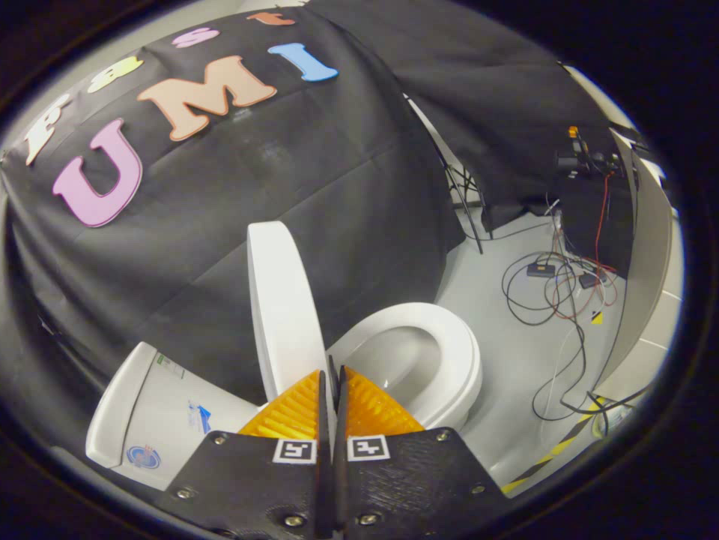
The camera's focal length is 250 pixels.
I wonder if the tank @ [159, 412] is further away from the camera than point [499, 352]. Format: JSON
=> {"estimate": false}
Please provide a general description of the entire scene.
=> A wide-angle view shows a white toilet with its lid raised, standing in front of a black cloth backdrop decorated with colourful letters. A gripper with orange ridged fingers and square black-and-white markers occupies the foreground. To the right, tangled cables lie on a pale floor near some dark equipment.
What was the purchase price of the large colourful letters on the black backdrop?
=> The price of the letters cannot be determined from this photo.
Check which of point [344, 133] and point [359, 415] is farther from the camera. Format: JSON
=> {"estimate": "point [344, 133]"}
Estimate the real-world distance between the pale floor @ [513, 361] and the tank @ [159, 412]. [centimeters] Format: JSON
=> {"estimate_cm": 92.9}
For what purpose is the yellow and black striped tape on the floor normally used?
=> Marking hazards or boundaries
How far does the pale floor @ [513, 361] lie from the point of view of this shot in centimeters? Format: JSON
=> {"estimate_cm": 64.9}
